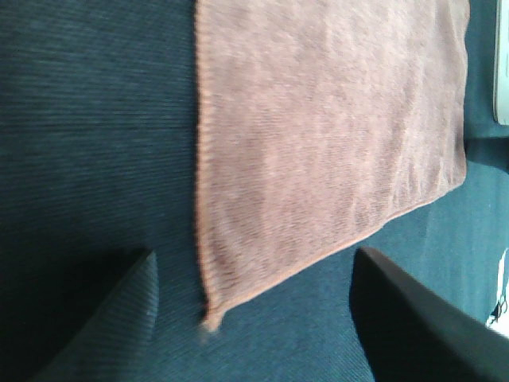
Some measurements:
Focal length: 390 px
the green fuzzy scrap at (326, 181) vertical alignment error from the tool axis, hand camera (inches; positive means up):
no green fuzzy scrap visible
